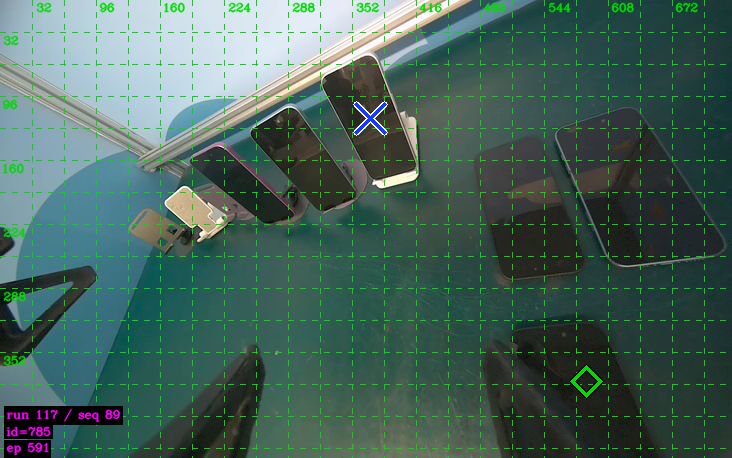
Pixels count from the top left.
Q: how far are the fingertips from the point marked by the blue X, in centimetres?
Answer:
About 26.2 centimetres
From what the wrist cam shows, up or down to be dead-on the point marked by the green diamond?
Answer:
Down
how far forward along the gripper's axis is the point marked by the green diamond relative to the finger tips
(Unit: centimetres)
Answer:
About 5.9 centimetres
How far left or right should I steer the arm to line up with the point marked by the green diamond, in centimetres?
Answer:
17.1 centimetres right
